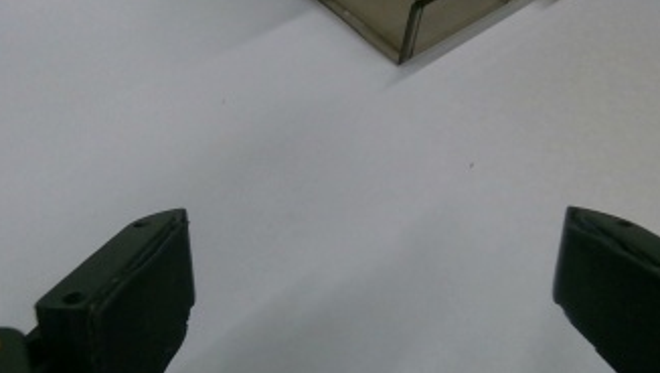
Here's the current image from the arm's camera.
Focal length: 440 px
[request] Which is the far one, the open drawer @ (x=424, y=1) or the spot at pixel (x=596, y=272)? Use a full sentence.
[reply] Of the open drawer @ (x=424, y=1) and the spot at pixel (x=596, y=272), the more distant from the viewpoint is the open drawer @ (x=424, y=1).
[request] Compute the depth of the spot at pixel (x=454, y=303) in camera coordinates. Use a full sentence.
[reply] The distance between the camera and the spot at pixel (x=454, y=303) comes out to 137 mm.
[request] Tell me how far into the scene the spot at pixel (x=312, y=86) sits, measured from the camera. Use a full sentence.
[reply] From the viewpoint of this photo, the spot at pixel (x=312, y=86) is 194 mm away.
[request] Give the depth of the spot at pixel (x=302, y=90) relative to the camera. Use a full sentence.
[reply] Looking through the camera, the spot at pixel (x=302, y=90) is about 192 mm away.
[request] Give me the depth of the spot at pixel (x=602, y=7). Use a full sentence.
[reply] Judging by eye, the spot at pixel (x=602, y=7) is 236 mm from the camera.
[request] What's the spatial distance between the open drawer @ (x=424, y=1) and the spot at pixel (x=480, y=270)? Use a full sentence.
[reply] From the open drawer @ (x=424, y=1) to the spot at pixel (x=480, y=270) it is 109 mm.
[request] Find the real distance, not the image one, between the spot at pixel (x=454, y=303) and the spot at pixel (x=302, y=90). Use a full sentence.
[reply] The spot at pixel (x=454, y=303) and the spot at pixel (x=302, y=90) are 108 mm apart.
